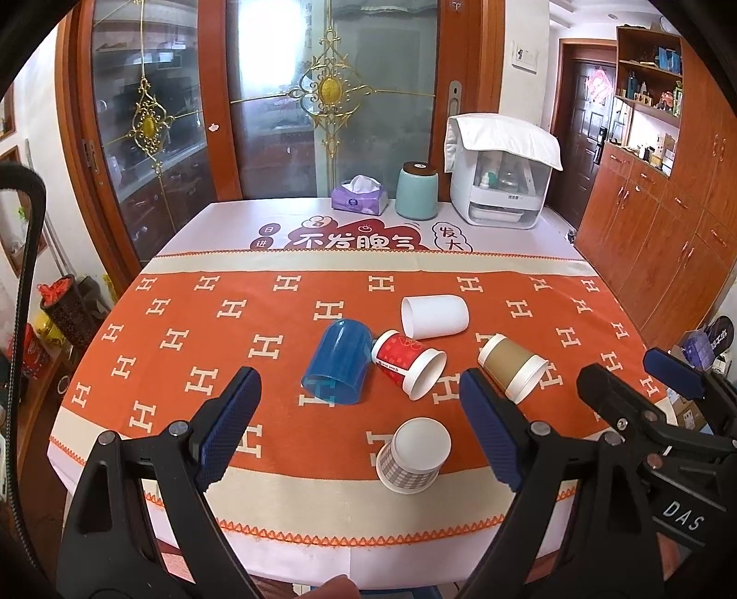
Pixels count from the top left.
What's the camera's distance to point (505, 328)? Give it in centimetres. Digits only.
45.3
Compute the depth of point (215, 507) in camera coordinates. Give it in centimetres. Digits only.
22.5
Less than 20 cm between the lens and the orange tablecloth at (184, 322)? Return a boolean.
false
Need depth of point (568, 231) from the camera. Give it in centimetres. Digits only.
247.4
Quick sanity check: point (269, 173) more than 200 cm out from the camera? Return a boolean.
false
